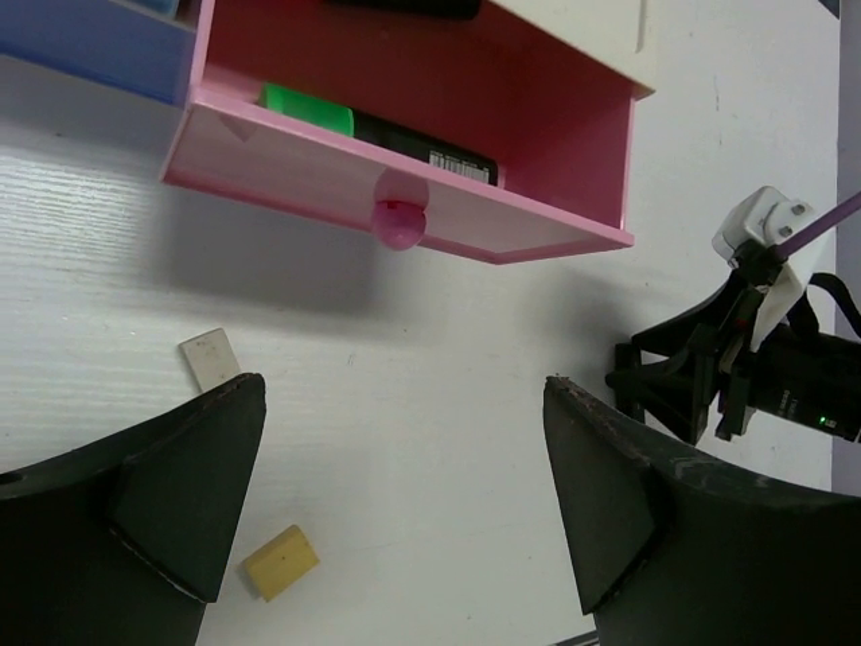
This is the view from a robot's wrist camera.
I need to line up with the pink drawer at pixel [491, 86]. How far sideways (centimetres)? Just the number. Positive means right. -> 3.6
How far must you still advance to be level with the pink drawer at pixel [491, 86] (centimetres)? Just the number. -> 15.1
